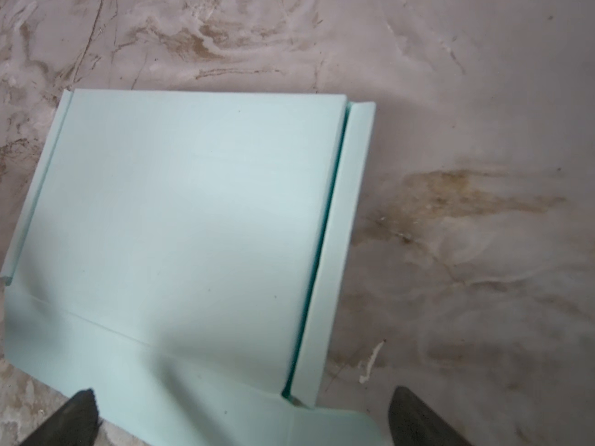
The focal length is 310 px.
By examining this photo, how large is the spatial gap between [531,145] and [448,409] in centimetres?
10.4

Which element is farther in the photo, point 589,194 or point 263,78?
point 263,78

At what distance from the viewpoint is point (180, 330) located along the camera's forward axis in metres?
0.108

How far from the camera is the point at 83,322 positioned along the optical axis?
116mm

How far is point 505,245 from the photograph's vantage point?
13.9 cm

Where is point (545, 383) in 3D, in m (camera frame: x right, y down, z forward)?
(0.086, 0.054, 0.127)

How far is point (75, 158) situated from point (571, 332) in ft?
0.714

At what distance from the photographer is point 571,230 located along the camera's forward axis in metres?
0.137

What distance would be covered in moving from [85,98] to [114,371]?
12.8cm

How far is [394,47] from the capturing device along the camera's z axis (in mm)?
166

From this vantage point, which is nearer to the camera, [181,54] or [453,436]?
[453,436]

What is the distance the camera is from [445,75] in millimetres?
158

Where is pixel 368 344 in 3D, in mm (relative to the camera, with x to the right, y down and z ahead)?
(29, 48, 138)

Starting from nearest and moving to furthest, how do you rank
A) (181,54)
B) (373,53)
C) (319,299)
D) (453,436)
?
(453,436)
(319,299)
(373,53)
(181,54)

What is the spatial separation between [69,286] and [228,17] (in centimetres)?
17.2

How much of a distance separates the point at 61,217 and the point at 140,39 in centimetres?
13.8

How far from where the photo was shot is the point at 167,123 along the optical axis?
13.1cm

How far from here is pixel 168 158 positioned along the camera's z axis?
0.127 meters

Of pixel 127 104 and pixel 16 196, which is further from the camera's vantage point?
pixel 16 196

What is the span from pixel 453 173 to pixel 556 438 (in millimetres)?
95

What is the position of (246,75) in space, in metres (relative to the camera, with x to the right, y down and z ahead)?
(-0.031, -0.081, 0.179)

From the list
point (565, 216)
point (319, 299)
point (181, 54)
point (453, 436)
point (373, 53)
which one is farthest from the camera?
point (181, 54)

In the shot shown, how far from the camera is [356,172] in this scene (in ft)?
0.367
